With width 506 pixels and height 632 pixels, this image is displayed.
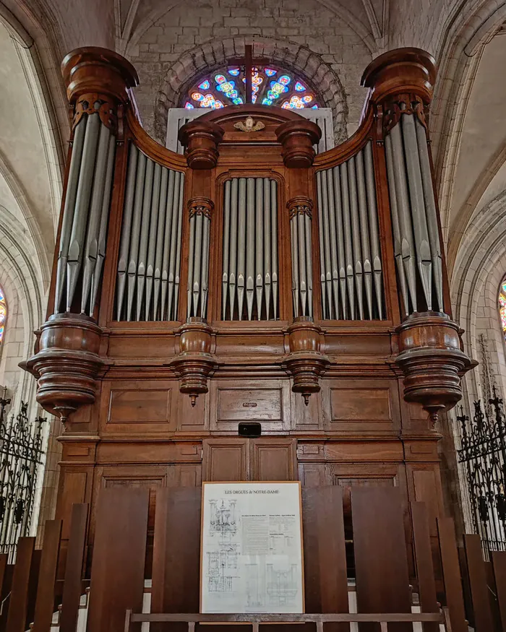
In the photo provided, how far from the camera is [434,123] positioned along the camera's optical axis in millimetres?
9141

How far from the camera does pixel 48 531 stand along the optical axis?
3.83 meters

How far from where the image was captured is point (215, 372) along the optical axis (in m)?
5.34

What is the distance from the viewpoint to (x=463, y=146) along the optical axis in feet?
33.2

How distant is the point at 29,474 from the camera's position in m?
8.67

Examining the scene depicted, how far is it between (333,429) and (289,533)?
1.43 metres

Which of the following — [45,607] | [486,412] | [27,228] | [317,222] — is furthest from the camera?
[27,228]

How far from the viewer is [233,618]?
3598mm

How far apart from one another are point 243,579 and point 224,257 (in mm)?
3113

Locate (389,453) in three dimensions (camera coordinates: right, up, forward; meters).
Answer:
(1.18, -1.18, 5.11)

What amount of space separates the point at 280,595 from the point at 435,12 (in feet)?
25.6

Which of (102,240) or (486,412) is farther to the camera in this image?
(486,412)

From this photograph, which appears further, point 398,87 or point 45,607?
point 398,87

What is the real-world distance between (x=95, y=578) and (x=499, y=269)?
34.8 feet

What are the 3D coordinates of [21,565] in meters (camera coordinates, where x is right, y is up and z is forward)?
(-1.46, -1.57, 3.74)

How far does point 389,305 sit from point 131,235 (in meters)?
2.66

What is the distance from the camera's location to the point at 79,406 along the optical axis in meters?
5.25

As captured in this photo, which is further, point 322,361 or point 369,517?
point 322,361

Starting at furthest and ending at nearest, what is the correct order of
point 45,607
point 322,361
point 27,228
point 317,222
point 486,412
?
point 27,228 > point 486,412 > point 317,222 > point 322,361 > point 45,607

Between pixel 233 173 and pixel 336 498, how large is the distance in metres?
3.72

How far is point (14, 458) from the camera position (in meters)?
9.27

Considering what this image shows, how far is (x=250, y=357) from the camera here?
537 cm

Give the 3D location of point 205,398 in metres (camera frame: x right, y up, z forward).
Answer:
(-0.42, -0.73, 5.29)
